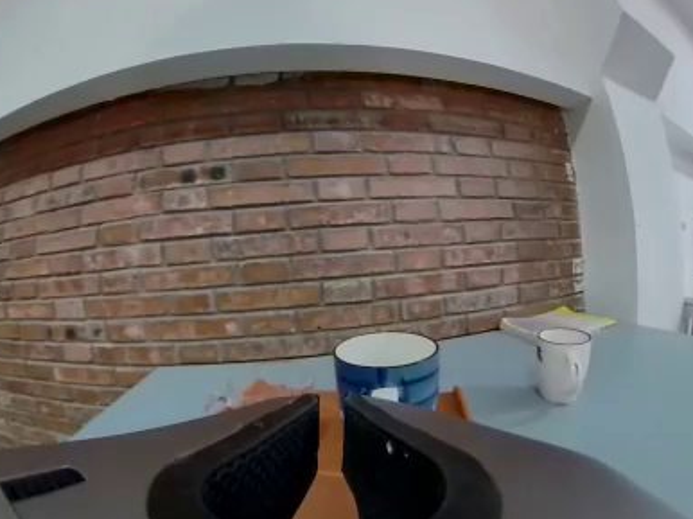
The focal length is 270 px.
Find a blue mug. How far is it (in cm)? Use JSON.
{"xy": [386, 354], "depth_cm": 19.5}
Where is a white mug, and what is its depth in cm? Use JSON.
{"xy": [562, 352], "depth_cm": 28.4}
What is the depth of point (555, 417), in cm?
27.1
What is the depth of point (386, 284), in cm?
62.4
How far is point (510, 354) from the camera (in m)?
0.493
